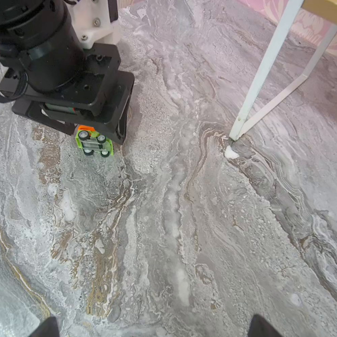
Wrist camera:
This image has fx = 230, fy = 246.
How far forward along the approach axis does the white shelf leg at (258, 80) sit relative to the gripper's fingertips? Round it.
21 cm from the fingertips.
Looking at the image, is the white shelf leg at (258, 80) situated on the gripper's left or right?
The white shelf leg at (258, 80)? right.
